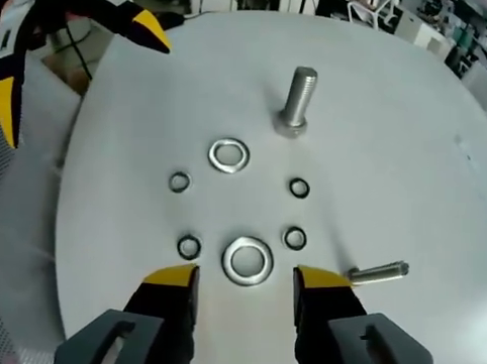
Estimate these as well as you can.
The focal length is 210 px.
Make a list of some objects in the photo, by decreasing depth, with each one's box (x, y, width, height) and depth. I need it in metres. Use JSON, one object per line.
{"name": "silver metal bolt", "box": [274, 67, 43, 71], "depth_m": 0.183}
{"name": "silver metal washer", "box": [208, 138, 42, 36], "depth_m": 0.175}
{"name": "silver metal washer", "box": [221, 237, 53, 49], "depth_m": 0.146}
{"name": "silver metal bolt", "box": [348, 261, 61, 24], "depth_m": 0.083}

